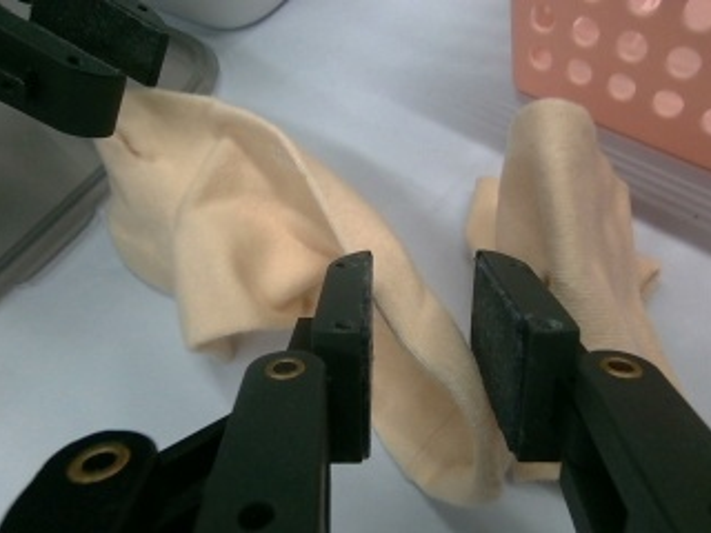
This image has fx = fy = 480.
[request] If you stretched a string from the cloth at 252,254 straight to the point at 641,391, how long would it be? Answer in mm.
[reply] About 111 millimetres
[request] If you stretched a string from the point at 703,207 straight to the point at 212,369, how long would it be? Answer in mm.
[reply] About 169 millimetres
[request] If you stretched a string from the point at 429,334 straight to the point at 45,49, how long would it be? Answer in mm.
[reply] About 119 millimetres
[request] If you stretched a string from the point at 245,256 straight to the point at 25,178, how long would it be? Answer in mm.
[reply] About 159 millimetres
[request] Depth estimate for the cloth at 252,254, please. Answer in mm.
[reply] About 147 millimetres
[request] How far does the camera sit from the point at 25,178? Answer in mm.
[reply] About 237 millimetres
[request] Does the point at 45,49 fall at a range of less than 64 millimetres from the camera? Write 1 for yes and 0 for no.
[reply] 0
